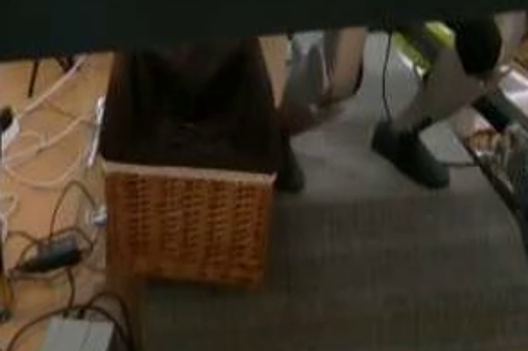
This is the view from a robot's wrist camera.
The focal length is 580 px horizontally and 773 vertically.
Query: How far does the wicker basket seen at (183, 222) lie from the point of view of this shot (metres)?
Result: 1.053 m
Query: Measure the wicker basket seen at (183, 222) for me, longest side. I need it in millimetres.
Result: 287 mm
